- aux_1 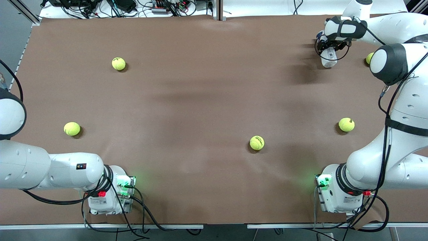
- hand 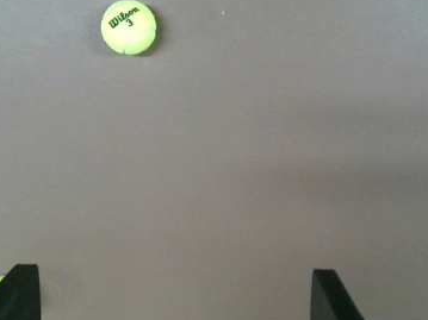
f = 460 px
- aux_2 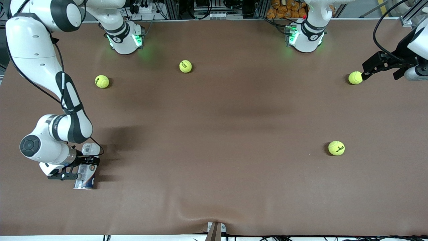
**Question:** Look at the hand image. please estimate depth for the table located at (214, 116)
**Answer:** approx. 638 millimeters

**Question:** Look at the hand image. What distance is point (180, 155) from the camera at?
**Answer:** approx. 651 millimeters

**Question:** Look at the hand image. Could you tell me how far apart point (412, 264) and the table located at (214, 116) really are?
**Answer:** approx. 365 millimeters

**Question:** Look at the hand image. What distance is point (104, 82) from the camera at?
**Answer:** approx. 626 millimeters

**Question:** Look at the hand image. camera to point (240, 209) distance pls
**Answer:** approx. 670 millimeters

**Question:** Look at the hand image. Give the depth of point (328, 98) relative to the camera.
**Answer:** approx. 634 millimeters

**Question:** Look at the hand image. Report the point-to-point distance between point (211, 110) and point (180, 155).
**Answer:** approx. 77 millimeters

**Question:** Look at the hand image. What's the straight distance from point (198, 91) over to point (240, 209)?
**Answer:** approx. 180 millimeters

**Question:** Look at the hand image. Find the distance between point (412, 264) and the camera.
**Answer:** approx. 692 millimeters

